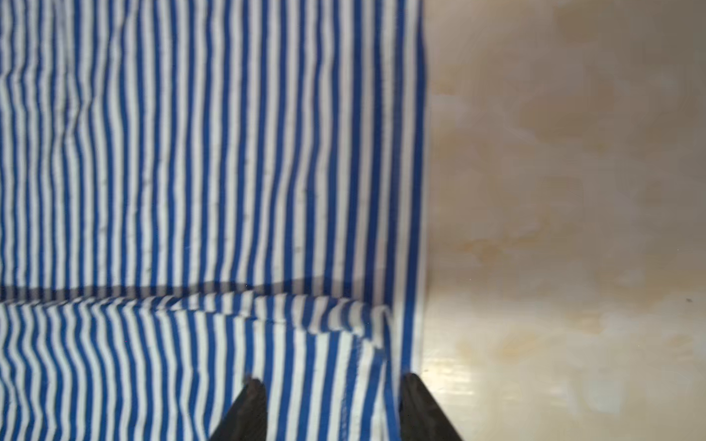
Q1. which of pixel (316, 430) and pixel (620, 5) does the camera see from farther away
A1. pixel (316, 430)

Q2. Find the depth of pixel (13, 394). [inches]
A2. 7.5

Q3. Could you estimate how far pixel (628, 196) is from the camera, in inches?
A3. 5.0

